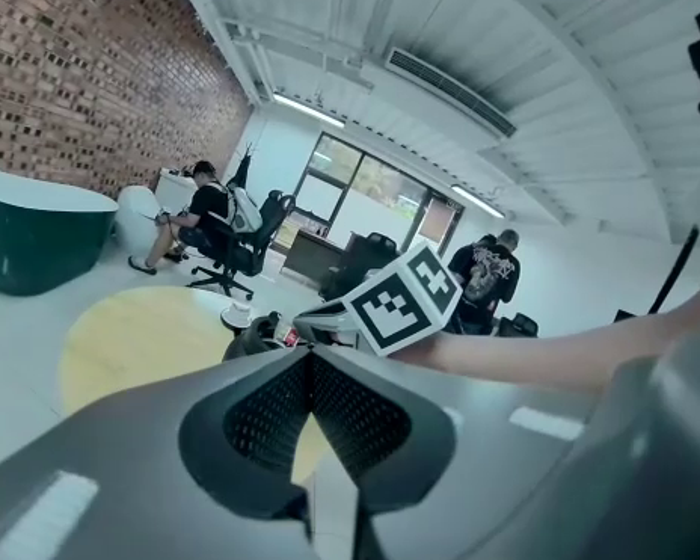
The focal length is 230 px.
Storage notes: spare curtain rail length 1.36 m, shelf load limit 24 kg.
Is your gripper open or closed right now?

The gripper looks partly open at the near end, with its fingertips meeting at the far end.

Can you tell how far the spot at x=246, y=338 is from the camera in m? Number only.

0.31

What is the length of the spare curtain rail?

1.36 m

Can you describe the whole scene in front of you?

You are looking past your dark gripper fingers into a bright room with a brick wall, a white ceiling and large windows. A person with a backpack sits on an office chair at the left, and people in dark clothes stand at the right. Nearby are a white cube with black square markers, a bare arm and a round yellow area on the floor.

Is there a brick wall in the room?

Yes, there is a brick wall on the left side.

